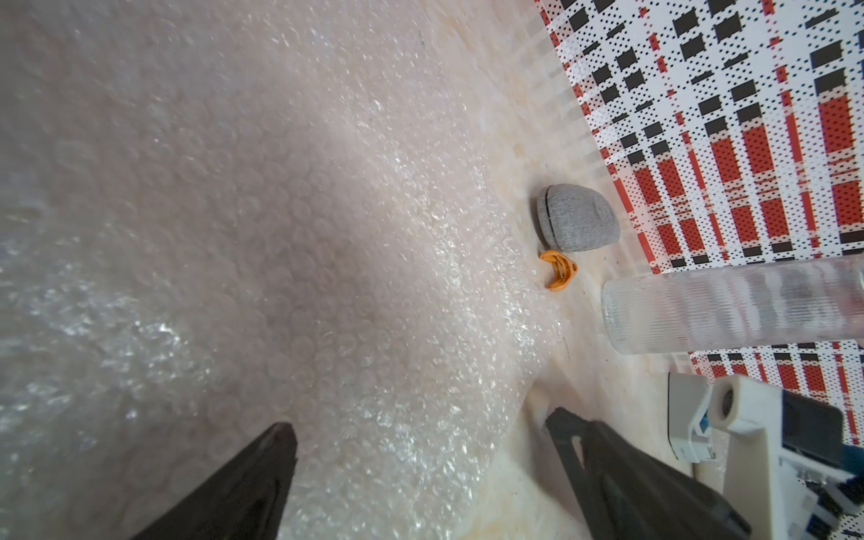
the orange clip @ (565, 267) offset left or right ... 0.122 metres right
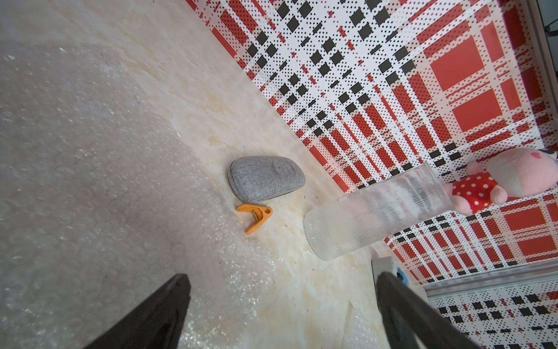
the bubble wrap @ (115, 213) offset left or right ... 0.131 metres left
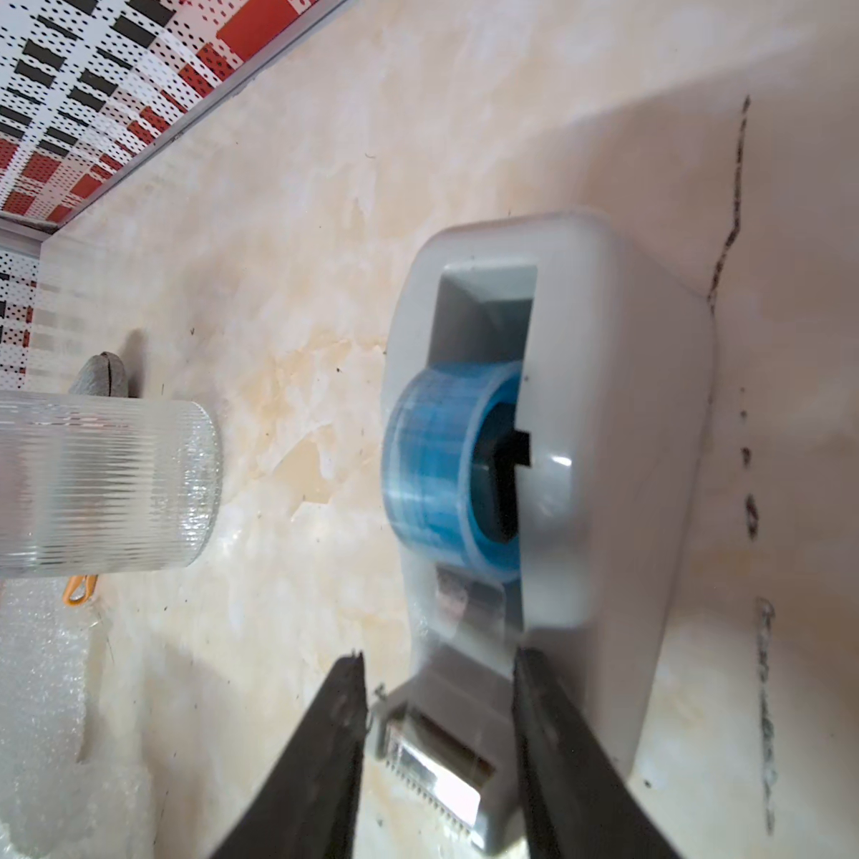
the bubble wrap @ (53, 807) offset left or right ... 0.194 metres left
